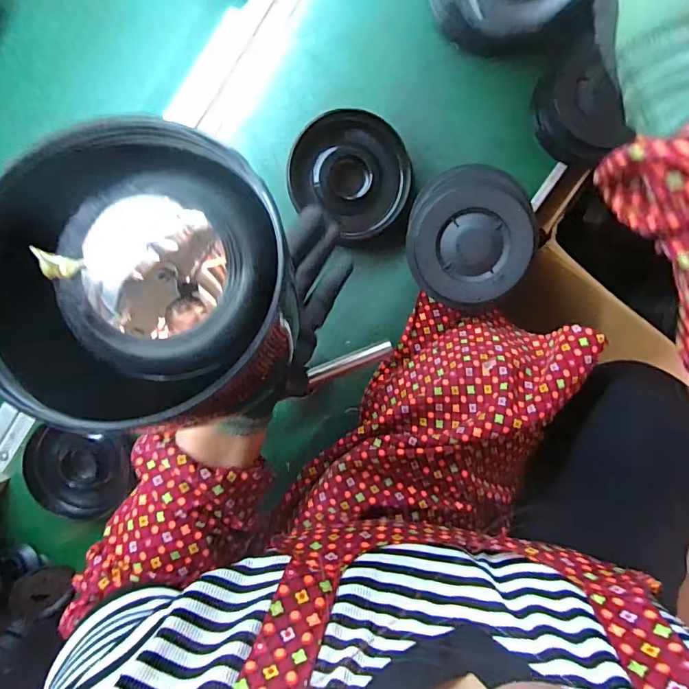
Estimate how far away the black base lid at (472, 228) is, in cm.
44.6
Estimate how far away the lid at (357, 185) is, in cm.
47.1
